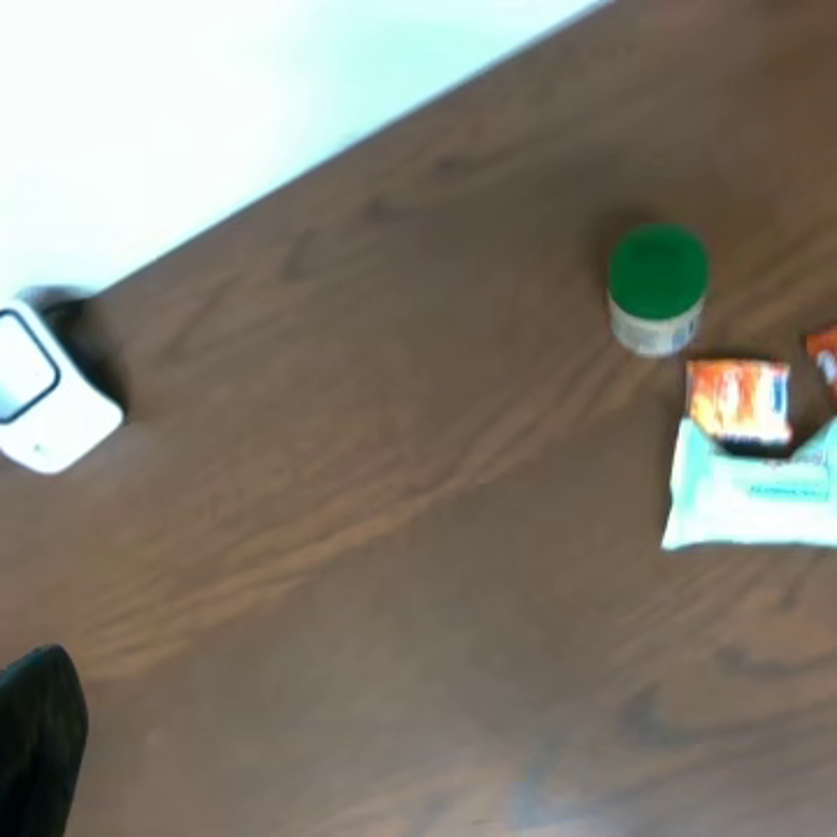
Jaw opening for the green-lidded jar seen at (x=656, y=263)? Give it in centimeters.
Side to side, the width of the green-lidded jar seen at (x=656, y=263) is about 6.2 centimeters.
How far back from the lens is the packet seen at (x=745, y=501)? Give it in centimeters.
The z-distance from the camera to the packet seen at (x=745, y=501) is 49.6 centimeters.
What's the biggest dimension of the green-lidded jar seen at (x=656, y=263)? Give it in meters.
The object referred to as the green-lidded jar seen at (x=656, y=263) is roughly 0.097 meters long.
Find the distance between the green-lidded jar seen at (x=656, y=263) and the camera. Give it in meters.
The z-distance from the camera to the green-lidded jar seen at (x=656, y=263) is 0.514 meters.
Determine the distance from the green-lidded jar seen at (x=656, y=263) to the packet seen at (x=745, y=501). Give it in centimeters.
Going straight from the green-lidded jar seen at (x=656, y=263) to the packet seen at (x=745, y=501) covers 16.9 centimeters.
